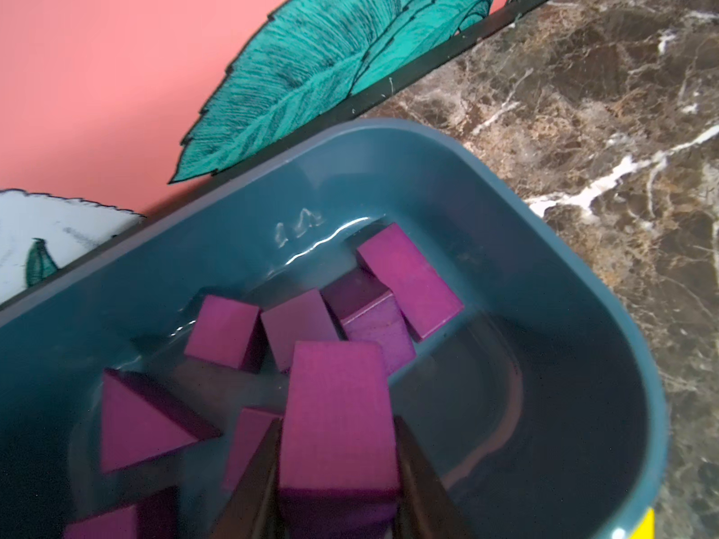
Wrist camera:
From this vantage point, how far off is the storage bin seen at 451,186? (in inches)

5.7 inches

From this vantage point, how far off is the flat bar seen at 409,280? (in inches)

6.6 inches

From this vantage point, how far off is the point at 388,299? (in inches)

6.0 inches

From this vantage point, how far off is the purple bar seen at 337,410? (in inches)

3.3 inches

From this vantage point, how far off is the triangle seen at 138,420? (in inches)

5.0 inches

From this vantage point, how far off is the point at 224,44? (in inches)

7.1 inches

